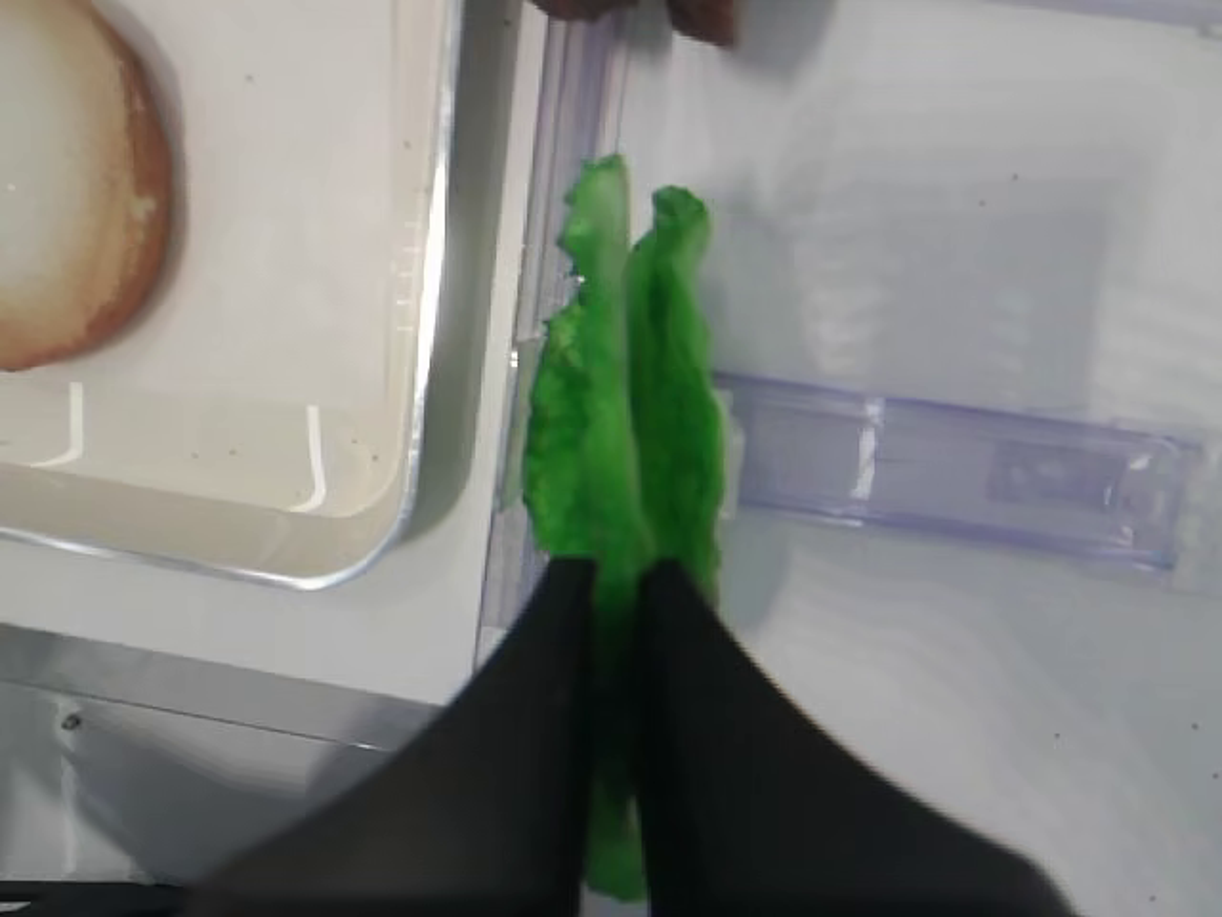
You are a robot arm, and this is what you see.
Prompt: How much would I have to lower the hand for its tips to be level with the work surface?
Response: 4.7 inches.

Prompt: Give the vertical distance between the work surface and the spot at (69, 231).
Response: 0.7 inches.

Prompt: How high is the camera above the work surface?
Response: 9.2 inches.

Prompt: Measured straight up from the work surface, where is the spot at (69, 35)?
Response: 0.7 inches.

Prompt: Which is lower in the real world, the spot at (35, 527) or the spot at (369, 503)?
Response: The spot at (369, 503).

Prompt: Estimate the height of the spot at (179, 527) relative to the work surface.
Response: 0.6 inches.

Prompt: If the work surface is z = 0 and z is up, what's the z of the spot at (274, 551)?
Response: 0.8 inches.

